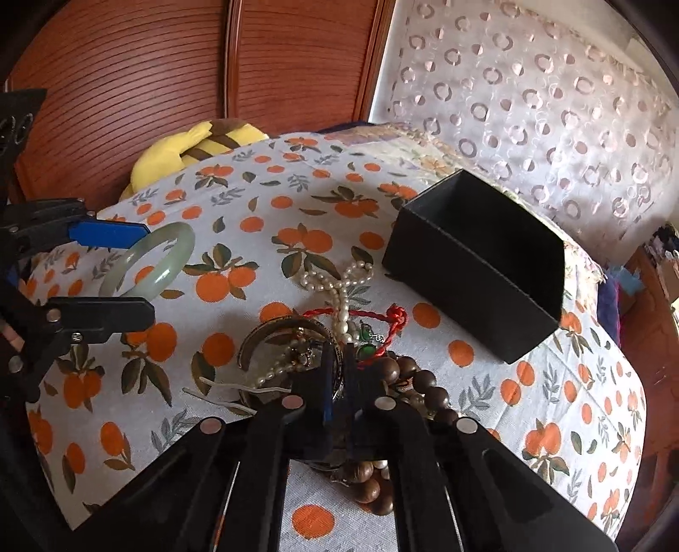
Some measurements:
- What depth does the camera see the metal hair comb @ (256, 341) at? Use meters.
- About 0.143 m.
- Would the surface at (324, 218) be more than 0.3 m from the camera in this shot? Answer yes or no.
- No.
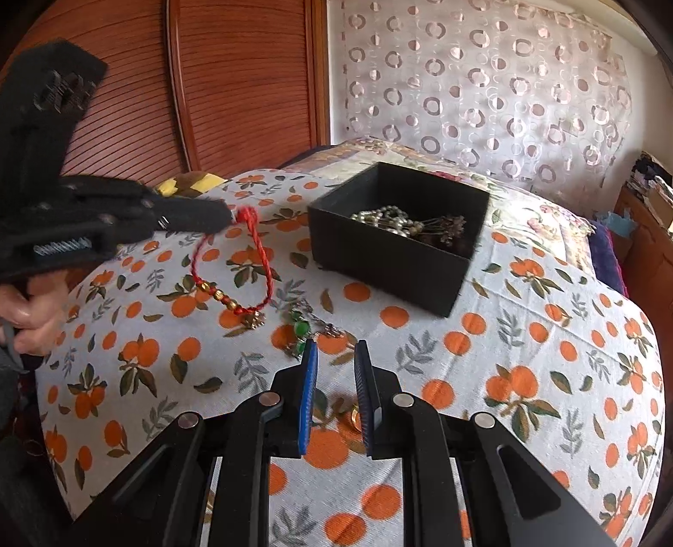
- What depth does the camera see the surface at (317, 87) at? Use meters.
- About 1.112 m.
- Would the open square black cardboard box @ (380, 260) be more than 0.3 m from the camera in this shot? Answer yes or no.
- No.
